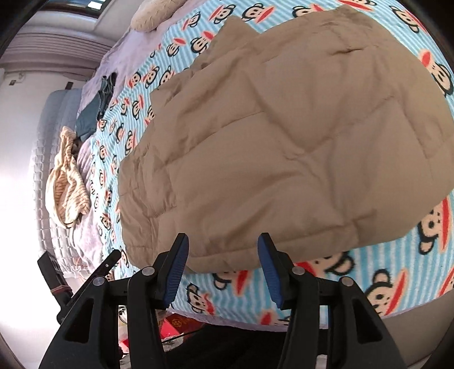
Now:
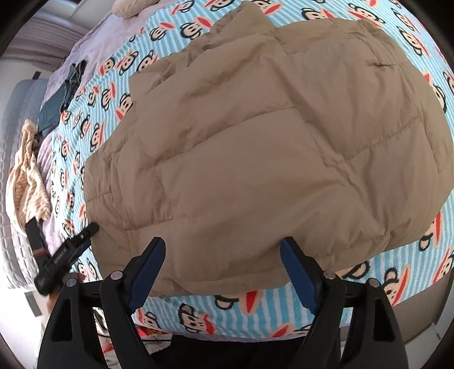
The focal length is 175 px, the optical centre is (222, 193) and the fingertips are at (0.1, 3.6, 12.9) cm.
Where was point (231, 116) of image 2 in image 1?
[213, 125]
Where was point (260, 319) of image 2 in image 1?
[248, 302]
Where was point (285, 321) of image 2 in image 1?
[268, 307]
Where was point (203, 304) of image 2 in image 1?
[205, 284]
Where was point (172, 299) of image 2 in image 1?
[183, 279]
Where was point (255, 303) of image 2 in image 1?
[244, 286]
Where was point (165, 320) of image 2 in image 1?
[177, 299]
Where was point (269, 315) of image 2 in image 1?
[255, 298]
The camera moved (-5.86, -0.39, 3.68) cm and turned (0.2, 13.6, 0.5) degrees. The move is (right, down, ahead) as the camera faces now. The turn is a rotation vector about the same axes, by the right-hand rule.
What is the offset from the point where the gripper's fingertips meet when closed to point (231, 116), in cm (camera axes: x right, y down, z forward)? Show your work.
Match in image 1: (213, 125)
Lens distortion: small
Corrected for the turn = (213, 125) rotated by (-0.2, -13.6, -0.5) degrees = (169, 123)
Parallax in x = 169 - 231 = -62 px
Pixels from centre = 169 - 222 = -53 px
Depth = (focal length * move right - pixels from centre * move ahead) / parallax = (175 * (-5.86) - (-53) * 3.68) / (-62) = (-1025.5 - (-195.04)) / (-62) = -830.46 / (-62) = 13.4 cm
Right of the camera ~ 0.8 cm
Down from the camera ~ -6.4 cm
From the fingertips = (right, down, depth) - fingertips = (0.8, -6.4, 13.4) - (0.1, 3.6, 12.9) = (0.7, -10.0, 0.5) cm
If I closed now, would that point be between the fingertips? no
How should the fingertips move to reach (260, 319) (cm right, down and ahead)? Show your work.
Match in image 1: (248, 302)
Lens distortion: too large to triangulate
Estimated depth ~ 16.8 cm
Right of the camera ~ 4.6 cm
Down from the camera ~ 15.4 cm
From the fingertips = (right, down, depth) - fingertips = (4.6, 15.4, 16.8) - (0.1, 3.6, 12.9) = (4.5, 11.8, 3.9) cm
If I closed now, would that point be between the fingertips? no
